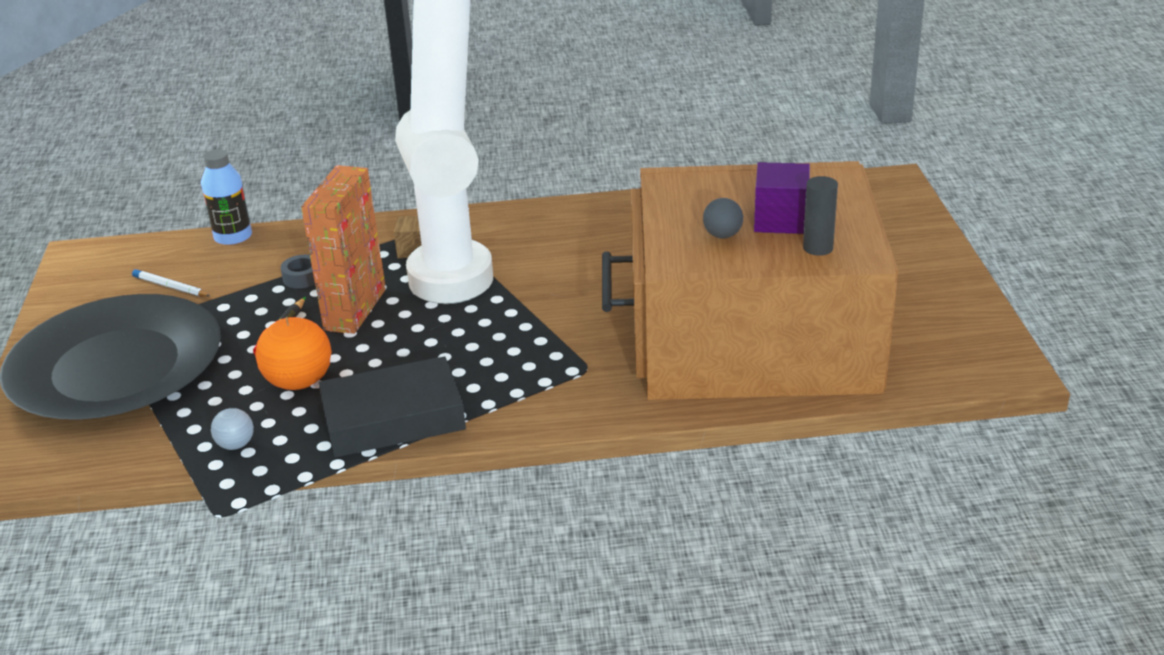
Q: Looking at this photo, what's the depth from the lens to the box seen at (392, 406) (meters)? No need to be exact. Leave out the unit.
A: 1.4
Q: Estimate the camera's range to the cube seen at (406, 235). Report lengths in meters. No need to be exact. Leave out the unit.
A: 1.7
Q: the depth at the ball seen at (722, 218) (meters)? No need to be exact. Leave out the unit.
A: 1.4
